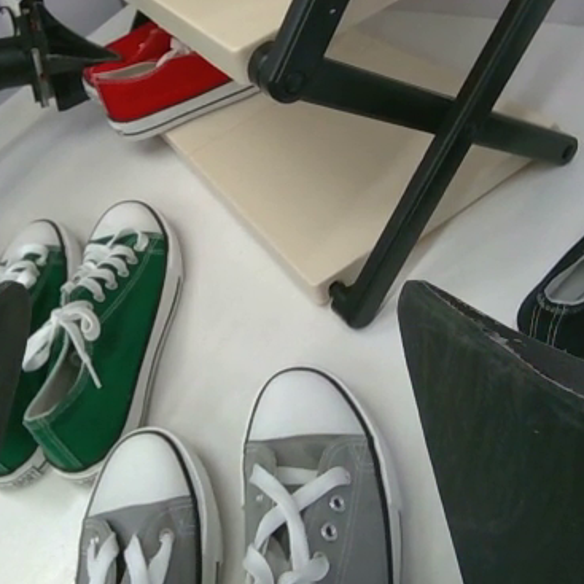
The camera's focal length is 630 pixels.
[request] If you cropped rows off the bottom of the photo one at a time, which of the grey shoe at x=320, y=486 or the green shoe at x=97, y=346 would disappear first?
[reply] the grey shoe
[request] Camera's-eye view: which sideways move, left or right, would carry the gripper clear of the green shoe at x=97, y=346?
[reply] right
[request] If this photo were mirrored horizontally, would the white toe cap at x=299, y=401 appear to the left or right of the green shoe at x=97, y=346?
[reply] left
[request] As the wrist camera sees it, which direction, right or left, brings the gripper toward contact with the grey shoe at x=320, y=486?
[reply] right
